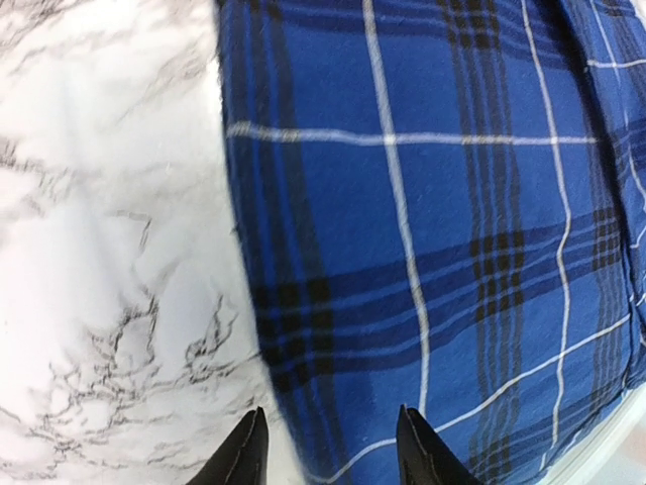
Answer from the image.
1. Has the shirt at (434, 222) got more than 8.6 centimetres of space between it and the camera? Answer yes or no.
Yes
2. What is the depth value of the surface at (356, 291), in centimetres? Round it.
It's about 12 centimetres away.
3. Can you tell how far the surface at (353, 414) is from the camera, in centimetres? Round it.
It's about 13 centimetres away.
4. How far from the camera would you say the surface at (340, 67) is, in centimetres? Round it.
It's 11 centimetres away.
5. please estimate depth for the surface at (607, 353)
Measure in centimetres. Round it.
I'd estimate 18 centimetres.
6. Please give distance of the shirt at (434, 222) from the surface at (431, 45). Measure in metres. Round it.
Best guess: 0.07 metres.
